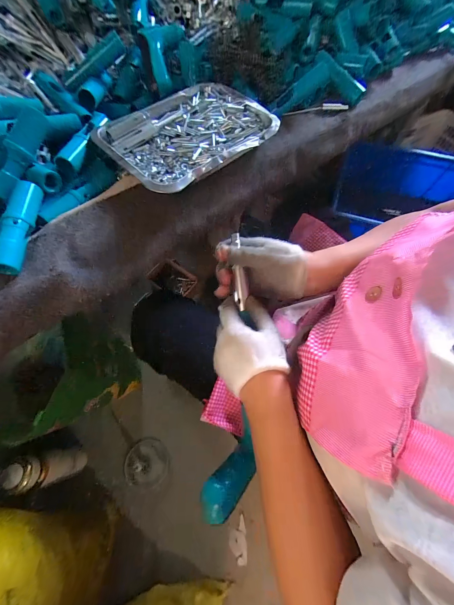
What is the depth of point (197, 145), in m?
0.37
